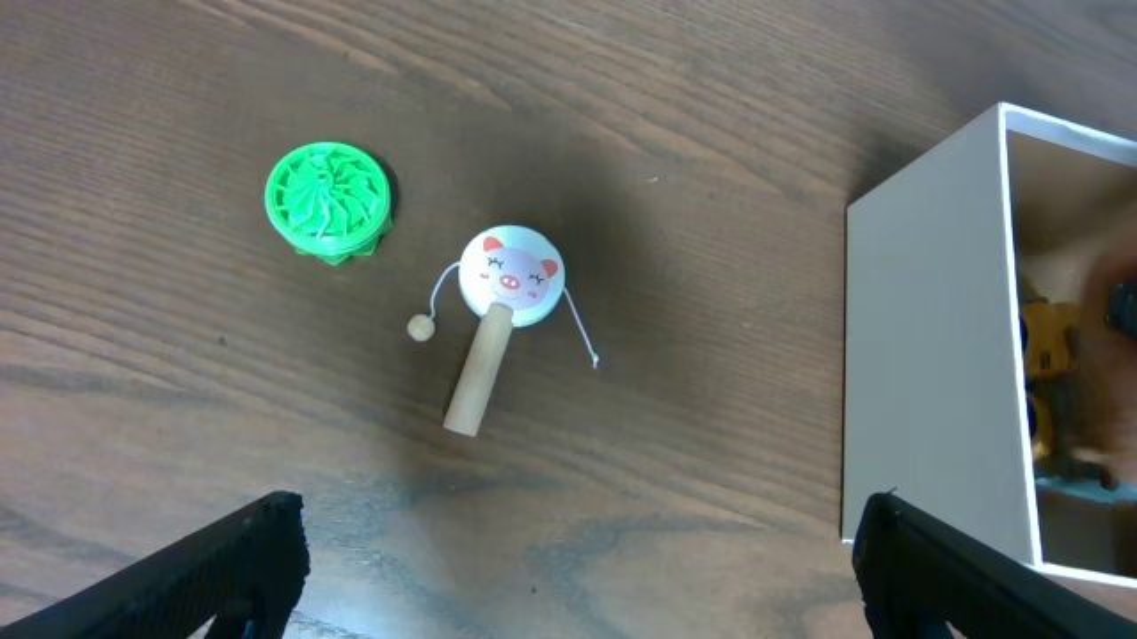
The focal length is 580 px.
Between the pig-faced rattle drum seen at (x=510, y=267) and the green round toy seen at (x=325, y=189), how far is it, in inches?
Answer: roughly 3.4 inches
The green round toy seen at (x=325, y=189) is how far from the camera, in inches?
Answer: roughly 9.7 inches
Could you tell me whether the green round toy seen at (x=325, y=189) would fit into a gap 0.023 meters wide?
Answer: no
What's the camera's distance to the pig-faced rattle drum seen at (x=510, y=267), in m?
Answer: roughly 0.272 meters
